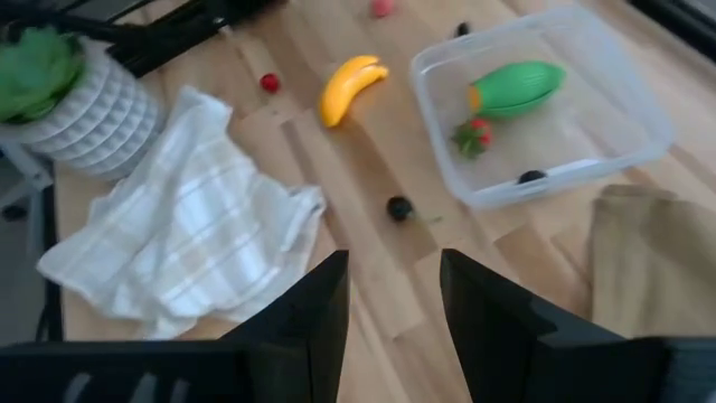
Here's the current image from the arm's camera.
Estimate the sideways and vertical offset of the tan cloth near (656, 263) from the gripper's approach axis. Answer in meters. right: 0.223 m, then down: 0.092 m
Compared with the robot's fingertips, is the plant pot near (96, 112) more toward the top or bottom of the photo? top
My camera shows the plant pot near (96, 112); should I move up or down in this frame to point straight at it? up
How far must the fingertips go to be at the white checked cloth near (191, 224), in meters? approx. 0.290 m
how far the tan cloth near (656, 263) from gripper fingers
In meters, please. approx. 0.287 m
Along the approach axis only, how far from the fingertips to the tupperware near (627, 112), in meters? approx. 0.261 m
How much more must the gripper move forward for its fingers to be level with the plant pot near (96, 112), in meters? approx. 0.290 m
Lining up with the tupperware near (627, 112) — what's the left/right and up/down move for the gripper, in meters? right: 0.243 m, then up: 0.014 m
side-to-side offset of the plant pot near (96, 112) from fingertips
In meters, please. left: 0.293 m
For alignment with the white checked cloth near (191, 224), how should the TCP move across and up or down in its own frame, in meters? left: 0.175 m, then down: 0.084 m
